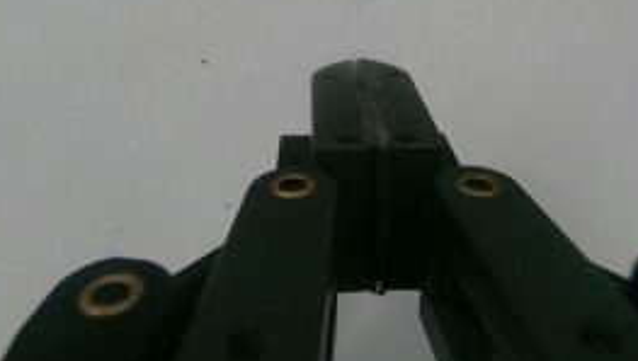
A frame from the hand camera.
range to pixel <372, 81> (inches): 5
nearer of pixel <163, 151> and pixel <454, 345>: pixel <454, 345>
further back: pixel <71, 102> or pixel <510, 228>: pixel <71, 102>
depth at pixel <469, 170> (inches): 3
